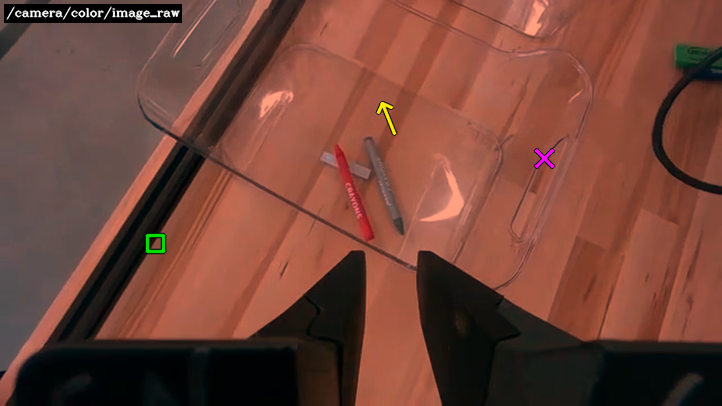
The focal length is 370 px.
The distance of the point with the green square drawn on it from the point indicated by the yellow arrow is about 9.1 inches.
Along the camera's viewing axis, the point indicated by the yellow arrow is 13.2 inches out.
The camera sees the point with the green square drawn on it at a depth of 11.8 inches.
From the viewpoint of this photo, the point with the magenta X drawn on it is 12.9 inches away.
